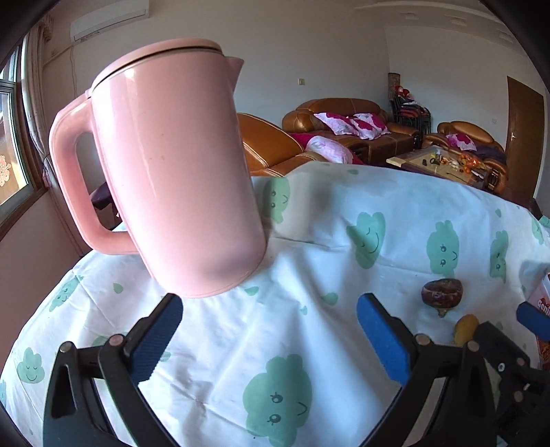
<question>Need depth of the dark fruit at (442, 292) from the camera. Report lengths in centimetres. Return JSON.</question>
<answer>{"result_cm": 12.1}</answer>
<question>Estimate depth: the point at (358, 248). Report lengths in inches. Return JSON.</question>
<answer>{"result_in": 7.7}</answer>
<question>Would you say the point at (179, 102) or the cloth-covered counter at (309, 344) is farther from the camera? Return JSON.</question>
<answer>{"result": "cloth-covered counter at (309, 344)"}</answer>
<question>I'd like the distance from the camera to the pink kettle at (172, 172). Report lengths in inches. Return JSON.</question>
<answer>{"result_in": 5.2}</answer>
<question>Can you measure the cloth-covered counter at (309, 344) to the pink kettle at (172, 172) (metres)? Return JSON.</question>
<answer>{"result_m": 0.155}</answer>
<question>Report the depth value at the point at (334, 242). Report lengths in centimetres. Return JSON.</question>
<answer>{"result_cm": 20.6}</answer>
